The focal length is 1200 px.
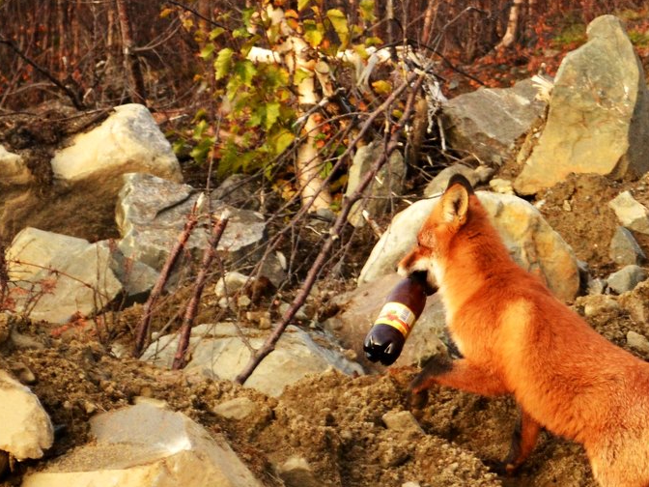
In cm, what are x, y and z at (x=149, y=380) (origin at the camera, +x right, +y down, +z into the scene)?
(-68, 53, 467)

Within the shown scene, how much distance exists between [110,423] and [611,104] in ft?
23.2

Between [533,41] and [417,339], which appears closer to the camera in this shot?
[417,339]

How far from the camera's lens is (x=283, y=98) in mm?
10574

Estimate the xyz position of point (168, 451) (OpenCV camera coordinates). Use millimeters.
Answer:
(-486, 649, 3729)

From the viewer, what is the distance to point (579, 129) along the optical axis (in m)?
10.1

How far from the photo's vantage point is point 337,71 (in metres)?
10.8

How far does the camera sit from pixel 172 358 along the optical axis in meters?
6.81

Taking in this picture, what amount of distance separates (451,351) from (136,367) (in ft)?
5.50

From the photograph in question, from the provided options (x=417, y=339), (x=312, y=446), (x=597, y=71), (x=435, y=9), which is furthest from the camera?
(x=435, y=9)

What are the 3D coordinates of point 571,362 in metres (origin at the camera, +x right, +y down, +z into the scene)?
(0.93, 0.45, 4.50)

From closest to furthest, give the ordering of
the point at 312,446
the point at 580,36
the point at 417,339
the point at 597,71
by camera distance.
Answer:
the point at 312,446
the point at 417,339
the point at 597,71
the point at 580,36

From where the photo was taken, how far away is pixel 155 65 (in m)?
18.2

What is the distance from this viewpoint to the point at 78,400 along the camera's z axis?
4.14m

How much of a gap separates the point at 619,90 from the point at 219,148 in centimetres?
372

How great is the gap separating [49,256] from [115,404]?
4.69m

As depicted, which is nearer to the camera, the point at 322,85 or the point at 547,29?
the point at 322,85

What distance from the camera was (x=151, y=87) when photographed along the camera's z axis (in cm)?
1553

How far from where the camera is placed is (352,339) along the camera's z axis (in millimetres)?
7303

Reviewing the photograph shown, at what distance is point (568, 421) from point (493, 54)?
1510 cm

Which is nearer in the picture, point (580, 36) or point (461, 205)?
point (461, 205)

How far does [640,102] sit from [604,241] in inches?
74.8

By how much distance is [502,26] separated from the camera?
20021 millimetres
